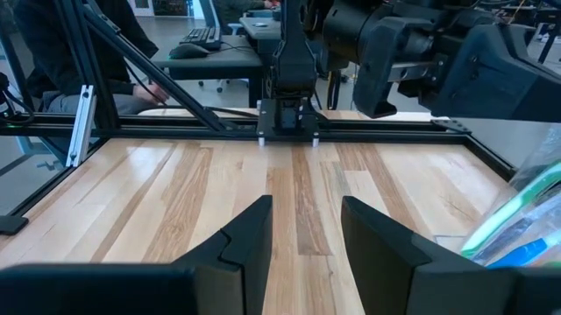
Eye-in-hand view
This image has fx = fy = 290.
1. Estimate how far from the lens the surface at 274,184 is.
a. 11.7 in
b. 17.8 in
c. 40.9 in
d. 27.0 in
b. 17.8 in
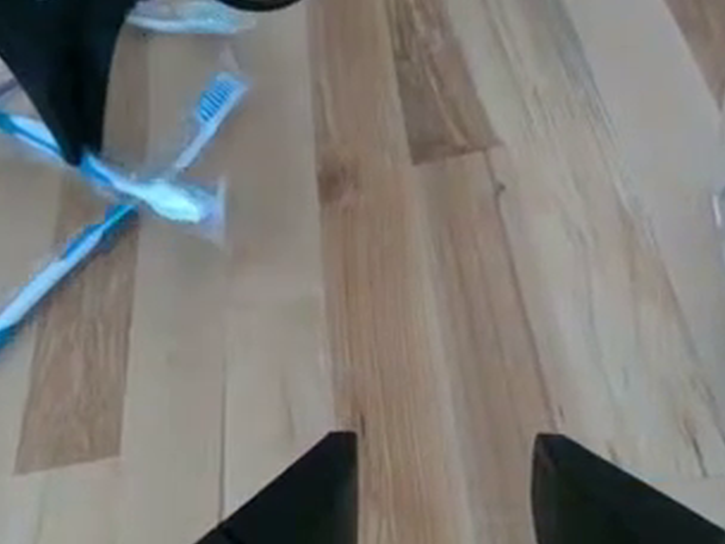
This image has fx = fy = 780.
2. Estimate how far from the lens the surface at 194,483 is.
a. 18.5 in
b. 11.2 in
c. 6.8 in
b. 11.2 in
